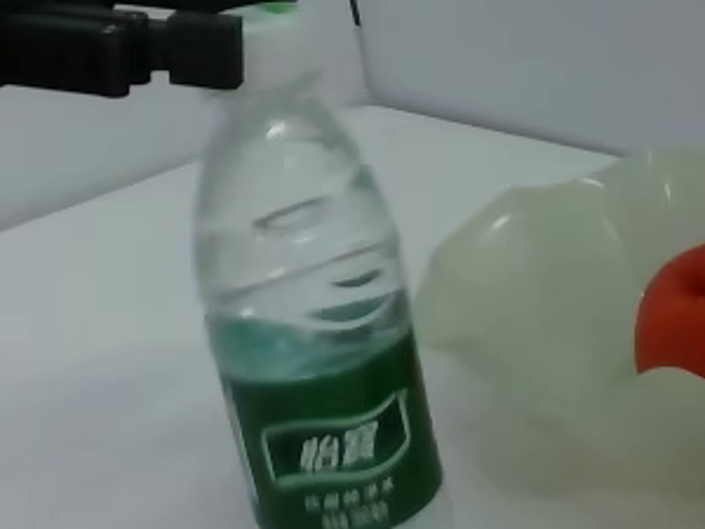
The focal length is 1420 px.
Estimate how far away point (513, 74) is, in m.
0.848
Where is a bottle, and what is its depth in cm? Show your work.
Position in the image: (299, 248)
Endpoints: (210, 332), (404, 296)
Size in pixels = sqrt((404 - 210)**2 + (332 - 296)**2) = 197 px
Physical size ~ 5.7 cm
Distance from the camera = focal length * physical size / size in pixels = 1420 * 5.7 / 197 = 41.1 cm
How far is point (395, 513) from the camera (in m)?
0.414
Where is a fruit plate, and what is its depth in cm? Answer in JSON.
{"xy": [529, 297], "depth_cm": 55.4}
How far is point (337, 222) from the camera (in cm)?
39.7
